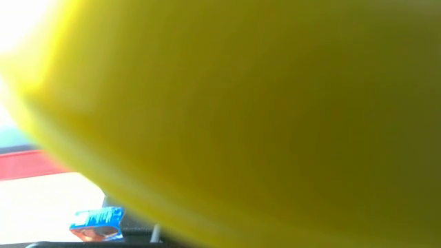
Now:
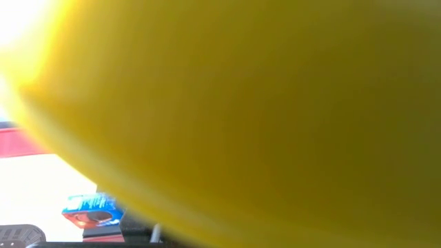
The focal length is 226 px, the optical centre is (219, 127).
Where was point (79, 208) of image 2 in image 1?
[86, 223]
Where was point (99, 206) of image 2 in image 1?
[105, 221]
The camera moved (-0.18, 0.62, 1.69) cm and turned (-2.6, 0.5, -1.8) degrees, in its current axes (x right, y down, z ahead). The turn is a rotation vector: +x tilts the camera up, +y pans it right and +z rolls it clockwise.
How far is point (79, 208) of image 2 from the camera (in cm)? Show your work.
In image 1: (86, 223)
Lens distortion: small
Without the rotation = (86, 223) rotated by (2.6, -0.5, 1.8) degrees = (83, 207)
Disparity in x = 83 − 79 = 4 px, too small to triangulate
Depth by eye ≈ 48.2 cm
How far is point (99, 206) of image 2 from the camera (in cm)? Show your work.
In image 1: (105, 221)
Lens distortion: small
Without the rotation = (105, 221) rotated by (2.6, -0.5, 1.8) degrees = (102, 206)
Disparity in x = 102 − 99 = 3 px, too small to triangulate
Depth by eye ≈ 48.0 cm
